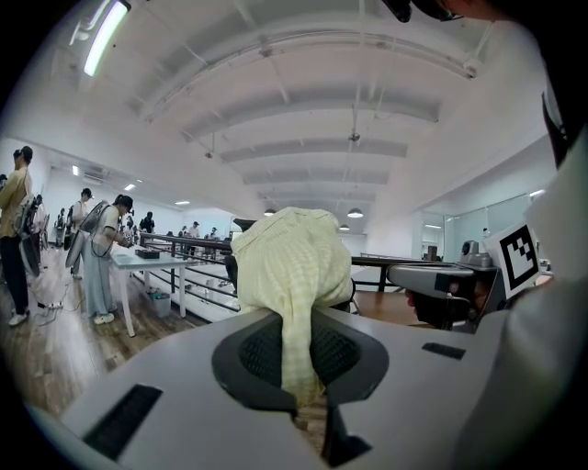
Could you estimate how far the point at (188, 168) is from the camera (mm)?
I'd estimate 2932 mm.
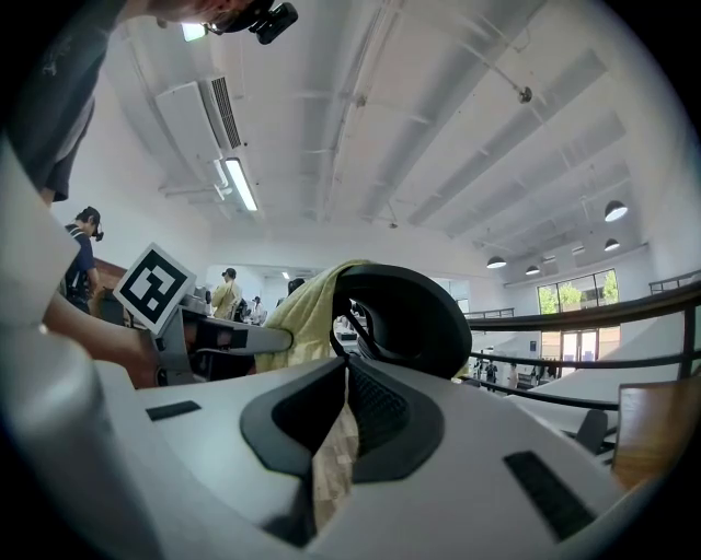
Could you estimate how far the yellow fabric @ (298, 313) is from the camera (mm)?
I'd estimate 184 mm.
